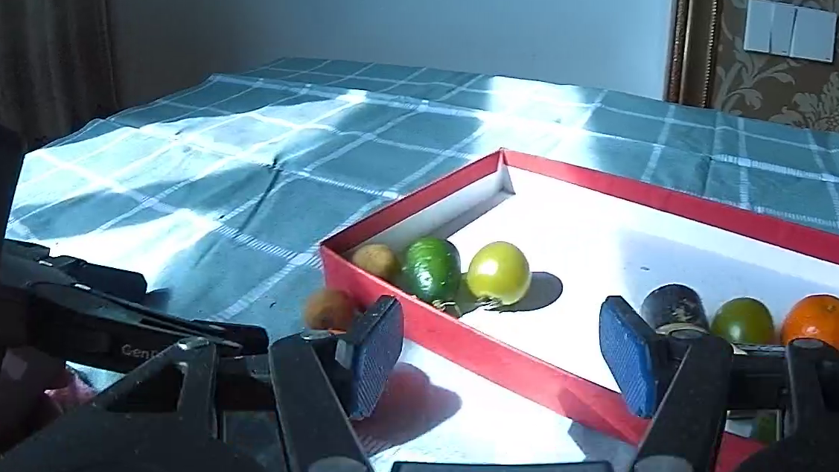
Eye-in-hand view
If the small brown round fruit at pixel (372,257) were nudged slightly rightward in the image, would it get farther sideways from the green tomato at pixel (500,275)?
no
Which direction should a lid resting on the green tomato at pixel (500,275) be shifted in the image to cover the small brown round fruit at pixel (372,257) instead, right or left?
left
